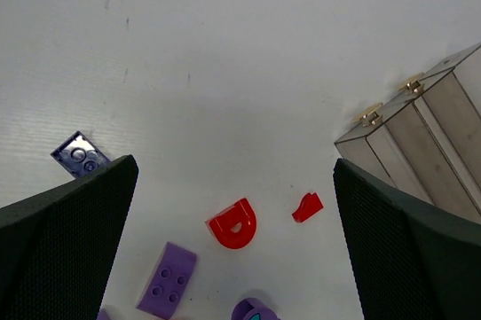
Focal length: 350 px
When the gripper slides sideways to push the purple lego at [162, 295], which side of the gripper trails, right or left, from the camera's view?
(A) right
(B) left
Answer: A
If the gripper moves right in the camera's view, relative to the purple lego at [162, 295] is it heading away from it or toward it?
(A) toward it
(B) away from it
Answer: B
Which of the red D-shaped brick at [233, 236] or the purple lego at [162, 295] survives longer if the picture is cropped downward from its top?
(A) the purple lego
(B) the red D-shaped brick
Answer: A
